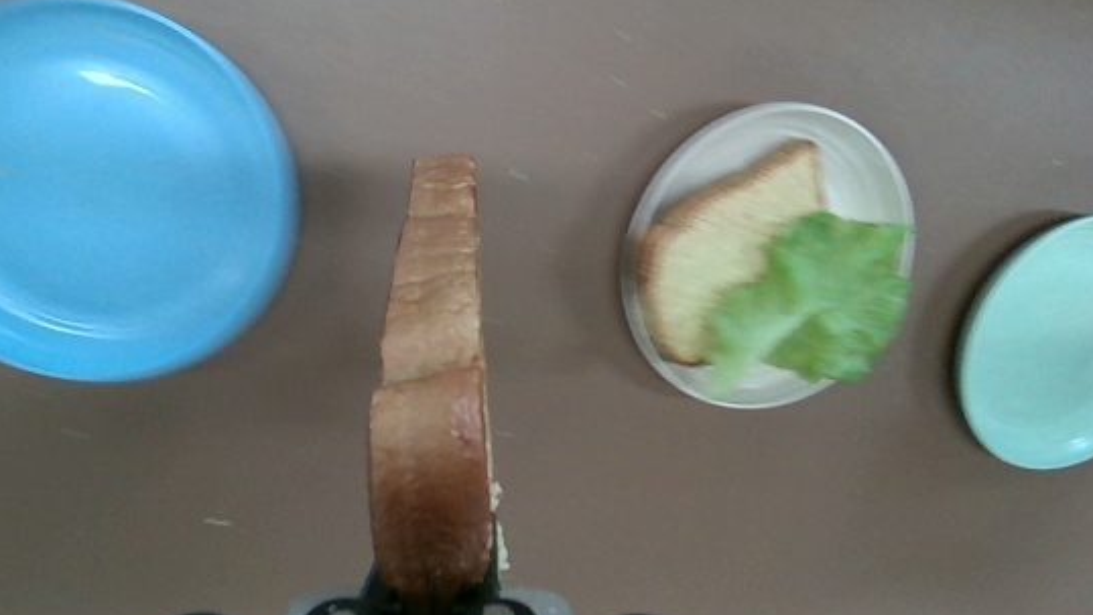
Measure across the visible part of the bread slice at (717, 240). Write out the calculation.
True span ≈ 14.9 cm
Opposite edges: (648, 329), (797, 141)
Apparent span = √((797 − 648)² + (329 − 141)²) = 240 px
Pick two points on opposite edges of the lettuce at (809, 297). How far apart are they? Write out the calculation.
True span ≈ 10.9 cm
Opposite edges: (809, 216), (809, 378)
Apparent span = 378 − 216 = 162 px
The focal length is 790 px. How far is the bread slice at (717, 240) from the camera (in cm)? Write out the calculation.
Distance from the camera = focal length × true span / apparent span = 790 × 14.9 / 240 = 49.0 cm
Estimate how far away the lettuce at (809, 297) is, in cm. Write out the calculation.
Distance from the camera = focal length × true span / apparent span = 790 × 10.9 / 162 = 53.2 cm
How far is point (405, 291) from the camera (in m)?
0.148
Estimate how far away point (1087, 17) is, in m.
0.529
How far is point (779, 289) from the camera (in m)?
0.477
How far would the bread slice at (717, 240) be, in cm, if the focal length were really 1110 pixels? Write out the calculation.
Distance from the camera = focal length × true span / apparent span = 1110 × 14.9 / 240 = 68.9 cm
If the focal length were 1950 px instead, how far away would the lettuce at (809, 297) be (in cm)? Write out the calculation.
Distance from the camera = focal length × true span / apparent span = 1950 × 10.9 / 162 = 131.2 cm
